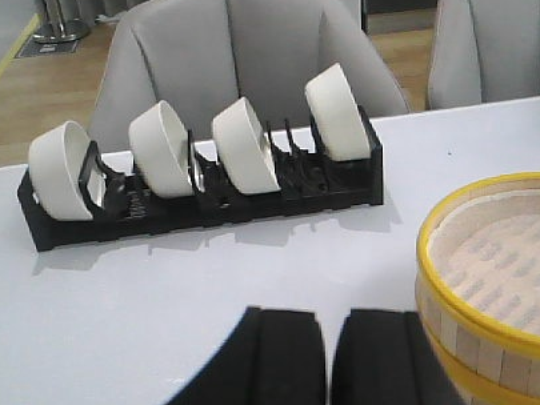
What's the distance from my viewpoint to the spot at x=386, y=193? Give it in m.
0.799 m
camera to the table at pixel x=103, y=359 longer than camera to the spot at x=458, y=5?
no
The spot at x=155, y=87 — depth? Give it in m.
1.049 m
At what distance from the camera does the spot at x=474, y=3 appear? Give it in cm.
109.1 cm
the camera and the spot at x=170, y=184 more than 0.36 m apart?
yes
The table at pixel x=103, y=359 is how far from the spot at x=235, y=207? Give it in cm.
23.3 cm
